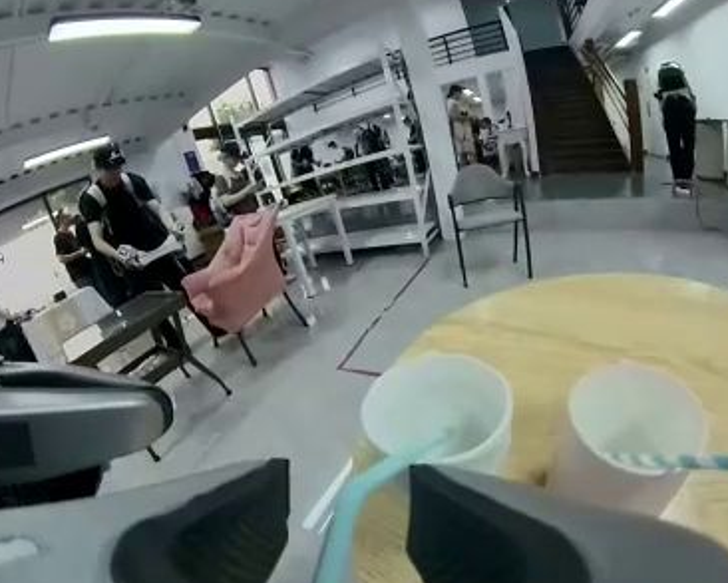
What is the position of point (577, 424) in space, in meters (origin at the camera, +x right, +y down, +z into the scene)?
(0.119, 0.071, 0.139)

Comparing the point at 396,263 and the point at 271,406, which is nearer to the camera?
the point at 271,406

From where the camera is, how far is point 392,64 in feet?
8.771

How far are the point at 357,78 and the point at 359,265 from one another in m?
1.975

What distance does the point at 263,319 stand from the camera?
252.0 cm

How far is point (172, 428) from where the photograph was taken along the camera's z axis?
4.755 ft

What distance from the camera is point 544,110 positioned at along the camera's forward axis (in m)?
4.292

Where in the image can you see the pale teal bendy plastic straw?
[337, 548]

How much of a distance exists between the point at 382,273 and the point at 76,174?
5913 millimetres

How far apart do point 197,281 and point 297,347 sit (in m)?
0.862

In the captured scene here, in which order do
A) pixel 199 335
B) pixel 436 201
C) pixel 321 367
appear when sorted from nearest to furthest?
pixel 321 367 < pixel 199 335 < pixel 436 201

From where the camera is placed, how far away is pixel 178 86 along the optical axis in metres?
3.519

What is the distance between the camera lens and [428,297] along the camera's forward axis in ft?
7.019

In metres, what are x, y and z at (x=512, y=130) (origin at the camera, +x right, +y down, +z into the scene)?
(2.301, -2.511, 4.202)

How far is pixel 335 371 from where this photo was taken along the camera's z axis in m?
1.615

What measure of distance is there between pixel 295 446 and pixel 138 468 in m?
0.936

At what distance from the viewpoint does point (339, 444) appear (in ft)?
3.749

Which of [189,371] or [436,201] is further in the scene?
[436,201]

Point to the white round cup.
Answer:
(484,436)
